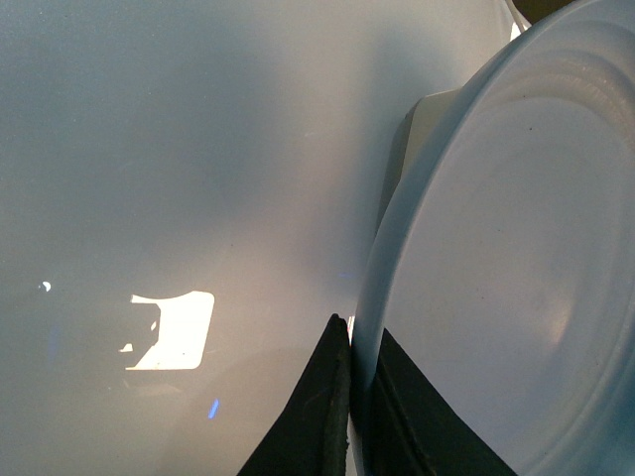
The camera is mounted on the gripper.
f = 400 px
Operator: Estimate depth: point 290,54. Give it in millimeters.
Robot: ~347 millimeters
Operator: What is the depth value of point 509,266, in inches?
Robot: ~5.6 inches
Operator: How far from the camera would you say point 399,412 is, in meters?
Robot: ~0.070 meters
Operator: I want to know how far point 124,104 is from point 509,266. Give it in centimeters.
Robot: ~26.2 centimeters
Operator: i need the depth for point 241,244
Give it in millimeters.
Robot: ~331 millimeters
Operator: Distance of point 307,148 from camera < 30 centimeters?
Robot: No
